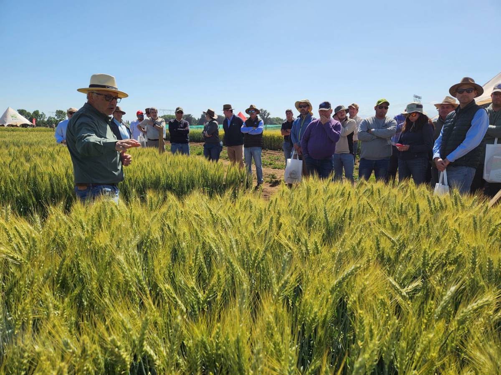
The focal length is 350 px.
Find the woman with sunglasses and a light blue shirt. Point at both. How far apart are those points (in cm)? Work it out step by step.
Woman with sunglasses: at (414, 144), depth ≈ 382.5 cm
Light blue shirt: at (469, 139), depth ≈ 291.7 cm
Difference in the image plane ≈ 7.7 cm
Depth difference = 382.5 − 291.7 = 90.8 cm
Total distance = √(difference in the image plane² + depth difference²) = √(7.7² + 90.8²) = 91.1 cm
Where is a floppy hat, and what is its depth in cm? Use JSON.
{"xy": [102, 85], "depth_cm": 259.5}
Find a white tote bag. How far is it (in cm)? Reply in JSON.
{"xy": [293, 169], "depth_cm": 448.5}
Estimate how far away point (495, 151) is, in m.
3.135
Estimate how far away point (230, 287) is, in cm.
134.6
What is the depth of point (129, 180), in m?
3.374
